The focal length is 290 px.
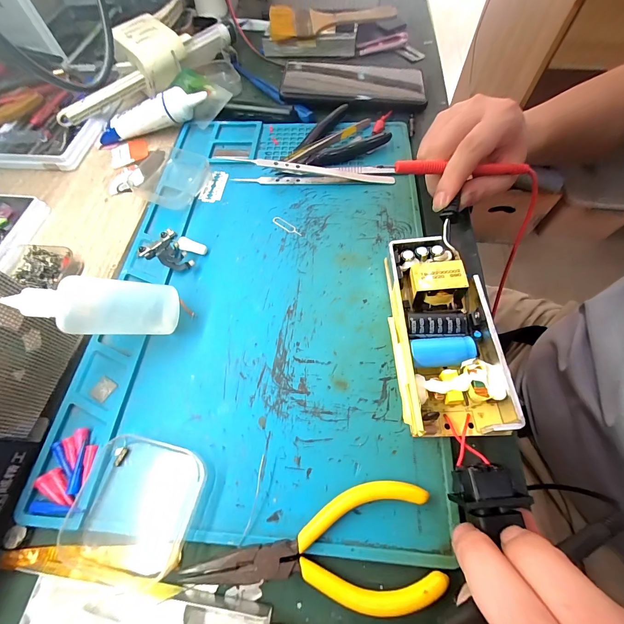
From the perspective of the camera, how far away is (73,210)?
291mm

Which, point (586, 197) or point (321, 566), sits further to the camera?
point (586, 197)

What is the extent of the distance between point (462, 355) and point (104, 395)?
23.2 centimetres

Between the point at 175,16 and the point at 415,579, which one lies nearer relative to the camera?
the point at 415,579

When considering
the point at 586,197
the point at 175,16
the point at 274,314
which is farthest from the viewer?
the point at 586,197

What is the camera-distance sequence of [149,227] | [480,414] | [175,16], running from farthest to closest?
[175,16]
[149,227]
[480,414]

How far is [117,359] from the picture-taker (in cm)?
20.8

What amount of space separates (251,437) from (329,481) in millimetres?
53

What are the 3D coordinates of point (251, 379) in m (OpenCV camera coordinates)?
(-0.041, 0.046, 0.201)

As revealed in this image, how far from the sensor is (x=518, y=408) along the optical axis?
15.6cm

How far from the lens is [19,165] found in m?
0.316

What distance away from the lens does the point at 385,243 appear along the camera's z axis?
9.76 inches

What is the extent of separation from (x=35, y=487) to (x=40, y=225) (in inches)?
9.29

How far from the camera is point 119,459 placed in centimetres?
17.7

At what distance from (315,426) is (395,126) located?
31.2 cm

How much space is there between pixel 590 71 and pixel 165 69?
2.753 ft

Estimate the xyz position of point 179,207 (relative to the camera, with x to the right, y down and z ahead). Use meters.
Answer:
(-0.121, -0.095, 0.269)

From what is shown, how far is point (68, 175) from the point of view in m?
0.315

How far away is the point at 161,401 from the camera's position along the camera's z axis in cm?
19.6

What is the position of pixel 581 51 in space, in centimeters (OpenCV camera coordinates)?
(53.9, -52.1, 58.8)

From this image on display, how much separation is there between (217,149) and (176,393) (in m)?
0.257

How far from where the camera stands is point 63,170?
318 millimetres

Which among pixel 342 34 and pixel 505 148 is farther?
pixel 342 34
